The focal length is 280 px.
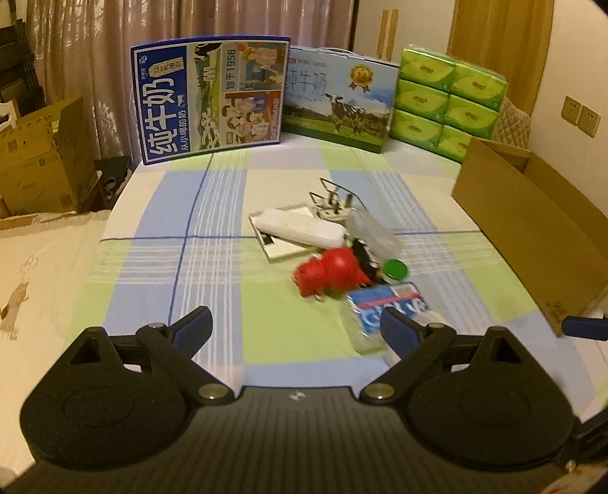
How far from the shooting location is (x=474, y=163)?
40.9 centimetres

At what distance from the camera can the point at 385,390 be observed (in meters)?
0.060

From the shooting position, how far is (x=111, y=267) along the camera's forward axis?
0.288 m

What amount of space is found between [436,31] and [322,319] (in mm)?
887

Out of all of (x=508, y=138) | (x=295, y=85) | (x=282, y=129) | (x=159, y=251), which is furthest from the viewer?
(x=508, y=138)

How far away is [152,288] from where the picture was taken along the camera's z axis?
0.904ft

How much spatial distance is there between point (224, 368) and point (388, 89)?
0.543 meters

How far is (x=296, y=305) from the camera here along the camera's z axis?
0.281 metres

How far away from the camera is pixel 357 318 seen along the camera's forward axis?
24.2 cm

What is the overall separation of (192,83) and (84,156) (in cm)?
85.0

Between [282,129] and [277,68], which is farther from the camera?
[282,129]

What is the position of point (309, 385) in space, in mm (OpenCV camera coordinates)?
(11, 121, 217)

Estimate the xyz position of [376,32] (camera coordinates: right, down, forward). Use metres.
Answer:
(0.344, -0.909, 0.951)

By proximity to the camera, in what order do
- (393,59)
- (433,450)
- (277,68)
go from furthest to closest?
(393,59), (277,68), (433,450)

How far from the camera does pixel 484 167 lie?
38.4 centimetres

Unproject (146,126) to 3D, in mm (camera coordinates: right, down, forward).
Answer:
(-260, -199, 412)

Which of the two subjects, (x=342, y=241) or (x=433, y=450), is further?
(x=342, y=241)

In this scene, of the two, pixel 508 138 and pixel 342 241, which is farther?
pixel 508 138

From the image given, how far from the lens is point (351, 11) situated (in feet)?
3.497

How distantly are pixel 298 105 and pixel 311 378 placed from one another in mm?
536

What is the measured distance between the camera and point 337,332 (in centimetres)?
26.1

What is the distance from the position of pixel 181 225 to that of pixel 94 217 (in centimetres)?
64.3

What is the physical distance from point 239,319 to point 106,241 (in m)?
0.221
